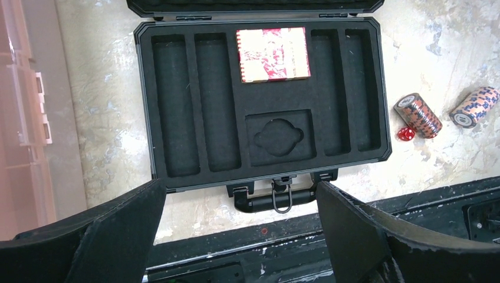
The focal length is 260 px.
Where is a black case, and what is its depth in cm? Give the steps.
Position in the image: (209, 111)
Opposite edges: (145, 108), (385, 95)
Apparent size = √((385 − 145)² + (108 − 95)²) = 240 px
Actual size ≈ 33.0 cm
Distance = focal length × actual size ÷ apparent size = 260 × 33.0 ÷ 240 = 35.8 cm
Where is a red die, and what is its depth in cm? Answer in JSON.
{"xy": [407, 132], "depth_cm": 42.0}
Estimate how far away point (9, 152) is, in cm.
21.7
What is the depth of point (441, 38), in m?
0.449
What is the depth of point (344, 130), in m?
0.365
